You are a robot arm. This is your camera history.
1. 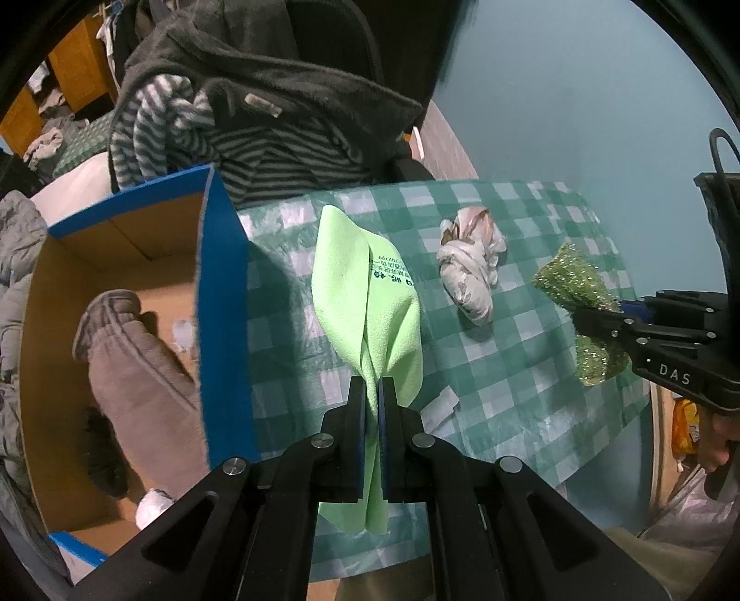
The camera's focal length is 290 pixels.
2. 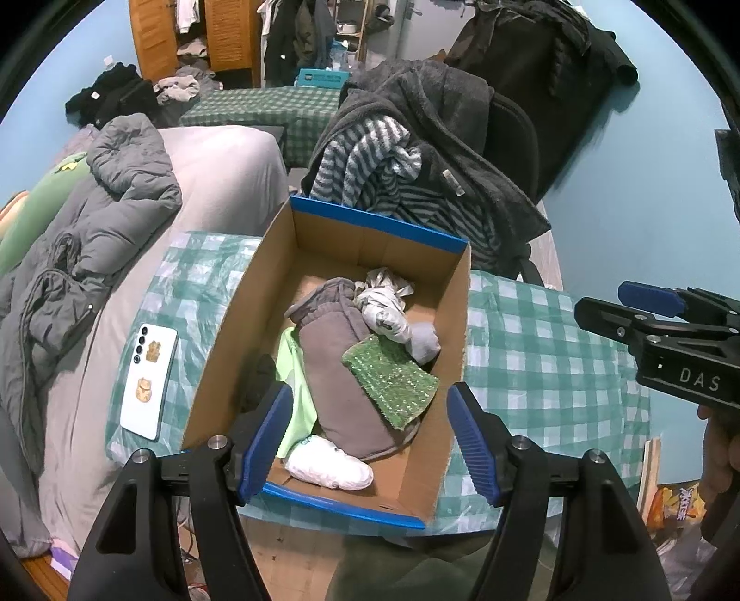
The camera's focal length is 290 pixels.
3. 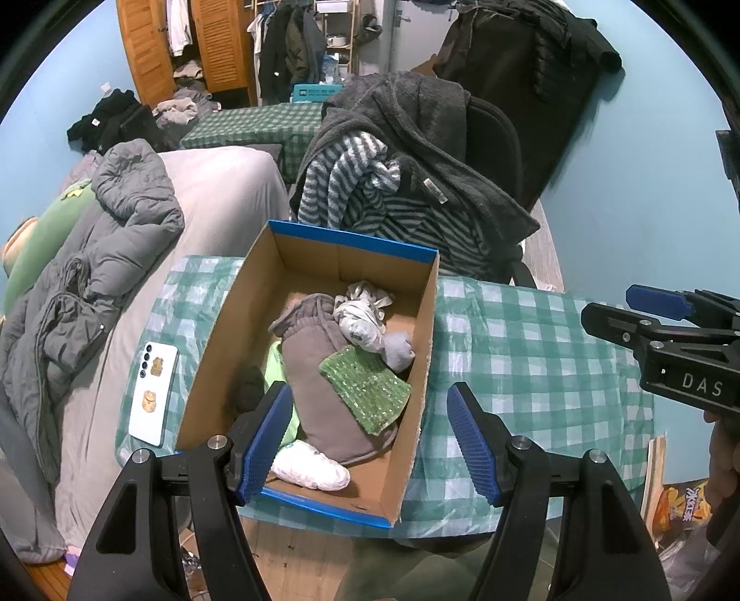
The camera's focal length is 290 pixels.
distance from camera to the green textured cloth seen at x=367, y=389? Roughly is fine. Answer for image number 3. about 12 inches
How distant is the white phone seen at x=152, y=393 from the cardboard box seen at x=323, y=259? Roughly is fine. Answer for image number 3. about 13 inches
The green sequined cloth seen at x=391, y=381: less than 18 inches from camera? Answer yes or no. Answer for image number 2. yes
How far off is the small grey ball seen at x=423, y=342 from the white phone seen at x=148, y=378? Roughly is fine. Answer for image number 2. about 15 inches
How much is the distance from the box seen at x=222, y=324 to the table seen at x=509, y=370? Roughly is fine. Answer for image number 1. about 10 inches
